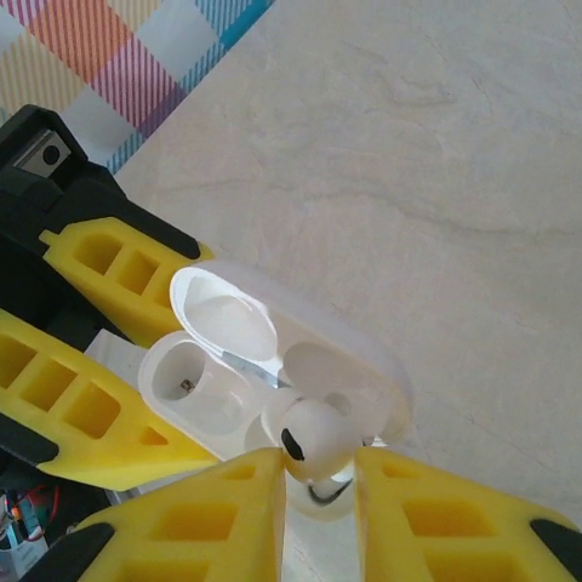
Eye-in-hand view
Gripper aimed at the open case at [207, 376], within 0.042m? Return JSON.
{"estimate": true}

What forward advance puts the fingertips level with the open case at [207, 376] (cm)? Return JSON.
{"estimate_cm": 2.5}

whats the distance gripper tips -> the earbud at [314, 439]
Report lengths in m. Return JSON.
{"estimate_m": 0.006}

